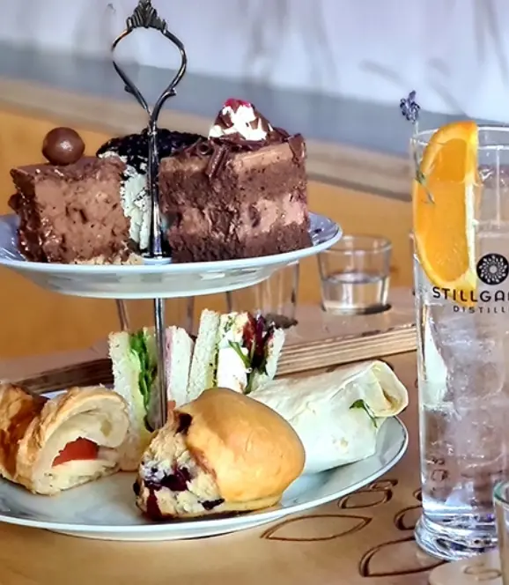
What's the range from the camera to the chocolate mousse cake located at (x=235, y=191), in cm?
Approximately 73.4 cm.
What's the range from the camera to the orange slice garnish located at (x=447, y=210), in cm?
Approximately 65.6 cm.
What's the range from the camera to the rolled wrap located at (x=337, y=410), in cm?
Approximately 73.9 cm.
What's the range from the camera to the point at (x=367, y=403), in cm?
Approximately 74.7 cm.
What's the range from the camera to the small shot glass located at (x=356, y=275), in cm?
Approximately 105.6 cm.
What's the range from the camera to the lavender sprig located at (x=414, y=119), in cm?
Approximately 68.8 cm.
